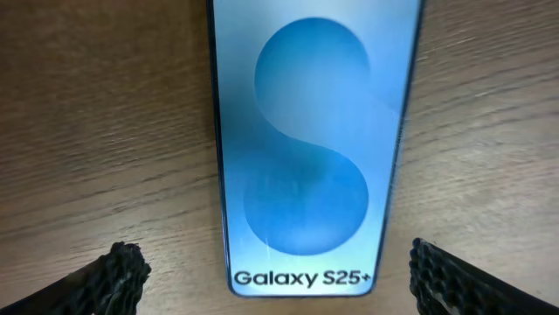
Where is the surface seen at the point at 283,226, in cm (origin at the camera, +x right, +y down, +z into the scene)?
(0.2, 3.0, 12.5)

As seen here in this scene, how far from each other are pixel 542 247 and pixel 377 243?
9.6 cm

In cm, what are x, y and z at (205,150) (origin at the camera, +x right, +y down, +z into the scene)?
(-3.2, -0.4, 12.3)

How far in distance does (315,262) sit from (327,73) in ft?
0.276

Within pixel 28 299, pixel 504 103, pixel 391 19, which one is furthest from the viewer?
pixel 504 103

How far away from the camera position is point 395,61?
10.2 cm

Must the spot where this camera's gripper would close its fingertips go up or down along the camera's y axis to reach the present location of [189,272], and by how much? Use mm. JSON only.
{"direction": "down", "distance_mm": 26}

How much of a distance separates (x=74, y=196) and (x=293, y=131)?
10.5cm

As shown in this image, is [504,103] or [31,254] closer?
[504,103]

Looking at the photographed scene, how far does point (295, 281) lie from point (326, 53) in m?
0.103

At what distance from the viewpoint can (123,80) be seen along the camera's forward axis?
111 mm

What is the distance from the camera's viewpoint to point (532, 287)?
0.159 m

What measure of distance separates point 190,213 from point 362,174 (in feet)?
0.264

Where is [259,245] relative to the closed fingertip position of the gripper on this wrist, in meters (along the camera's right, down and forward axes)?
(-0.008, 0.006, 0.034)

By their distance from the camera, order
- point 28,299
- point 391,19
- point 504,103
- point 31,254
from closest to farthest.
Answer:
point 28,299 → point 391,19 → point 504,103 → point 31,254

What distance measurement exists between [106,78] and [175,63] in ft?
0.093

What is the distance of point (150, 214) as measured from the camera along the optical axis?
0.134 meters

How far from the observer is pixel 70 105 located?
0.374 ft

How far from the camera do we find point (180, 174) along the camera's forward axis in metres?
0.127

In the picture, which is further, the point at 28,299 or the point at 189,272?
the point at 189,272

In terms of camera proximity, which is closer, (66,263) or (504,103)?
(504,103)

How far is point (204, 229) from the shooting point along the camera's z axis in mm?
137

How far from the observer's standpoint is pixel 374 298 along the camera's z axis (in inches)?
6.22

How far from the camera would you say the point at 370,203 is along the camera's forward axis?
0.121 m

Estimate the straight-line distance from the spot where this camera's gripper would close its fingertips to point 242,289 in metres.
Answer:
0.056

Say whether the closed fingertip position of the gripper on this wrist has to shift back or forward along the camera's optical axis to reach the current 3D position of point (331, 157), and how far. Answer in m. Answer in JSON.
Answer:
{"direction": "forward", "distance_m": 0.019}

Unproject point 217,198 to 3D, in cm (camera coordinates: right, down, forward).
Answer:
(-2.9, 1.8, 13.1)
